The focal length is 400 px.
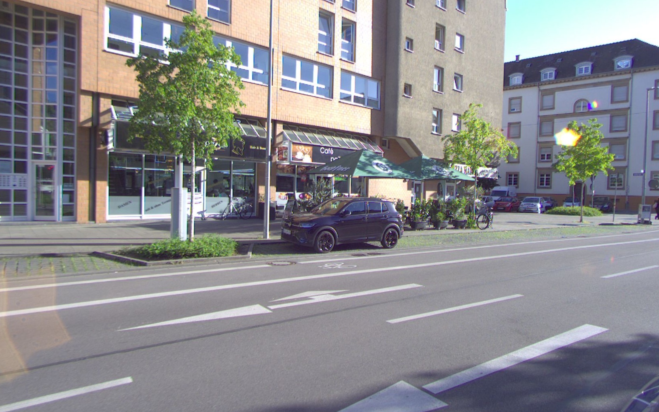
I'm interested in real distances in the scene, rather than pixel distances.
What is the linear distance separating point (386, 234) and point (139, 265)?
24.5ft

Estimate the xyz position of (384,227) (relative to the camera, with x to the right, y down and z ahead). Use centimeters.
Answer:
(176, 64, 1282)

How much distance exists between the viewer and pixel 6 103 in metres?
15.2

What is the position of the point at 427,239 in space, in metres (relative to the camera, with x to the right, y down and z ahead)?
(3.63, 1.20, 14.99)

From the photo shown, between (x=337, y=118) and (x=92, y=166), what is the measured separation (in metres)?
12.1

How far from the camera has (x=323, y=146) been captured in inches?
816

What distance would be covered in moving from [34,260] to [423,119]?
22.1m

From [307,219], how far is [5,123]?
12.9m

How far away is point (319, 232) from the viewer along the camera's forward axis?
11.6 m

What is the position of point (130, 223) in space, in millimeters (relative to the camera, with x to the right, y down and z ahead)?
(-7625, 649, 15257)

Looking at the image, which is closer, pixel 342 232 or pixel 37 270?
pixel 37 270

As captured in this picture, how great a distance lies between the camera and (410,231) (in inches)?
655

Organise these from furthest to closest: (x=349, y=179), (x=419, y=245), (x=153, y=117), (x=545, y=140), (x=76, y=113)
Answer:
(x=545, y=140), (x=349, y=179), (x=76, y=113), (x=419, y=245), (x=153, y=117)

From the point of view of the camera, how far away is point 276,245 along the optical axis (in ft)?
40.6

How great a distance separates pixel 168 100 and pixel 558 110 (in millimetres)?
51987

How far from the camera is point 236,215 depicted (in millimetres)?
19080

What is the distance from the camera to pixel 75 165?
48.7ft

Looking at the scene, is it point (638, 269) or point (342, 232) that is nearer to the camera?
point (638, 269)

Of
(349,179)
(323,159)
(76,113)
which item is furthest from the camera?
(349,179)

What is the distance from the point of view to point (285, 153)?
20.9 meters

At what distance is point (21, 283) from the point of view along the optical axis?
7133 mm

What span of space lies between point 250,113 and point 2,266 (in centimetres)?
1204

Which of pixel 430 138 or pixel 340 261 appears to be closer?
pixel 340 261
